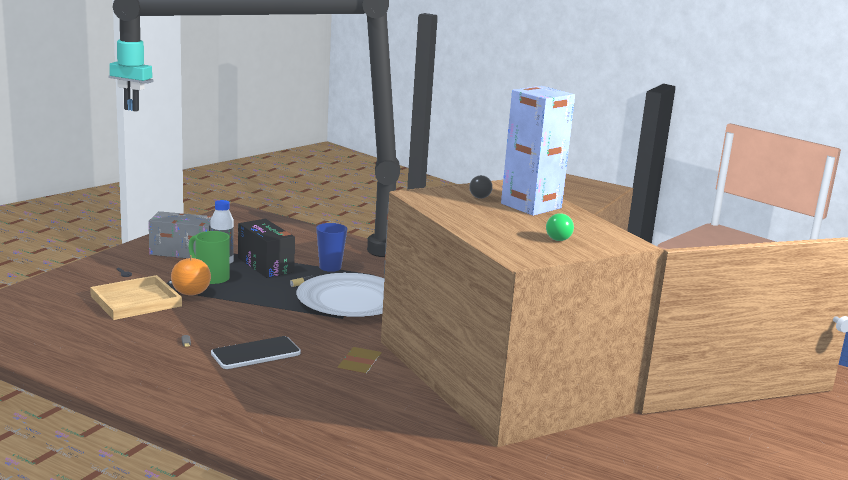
The tray at (135, 297) appears at a camera distance of one hundred ninety-six centimetres.
The box at (266, 247) appears at a camera distance of two hundred seven centimetres.
Seen from the camera, of the plate at (344, 294) and the spot at (550, 240) the further one is the plate at (344, 294).
Measured from the camera, the card at (359, 360) is one hundred seventy-eight centimetres away.
The scene depth at the spot at (433, 237) is one hundred sixty-four centimetres.
Depth comparison of the spot at (664, 390) and the spot at (843, 358): the farther is the spot at (843, 358).
From the lens, the spot at (449, 46) is about five hundred fifty-seven centimetres away.
Looking through the camera, the spot at (636, 383) is about one hundred sixty-five centimetres away.
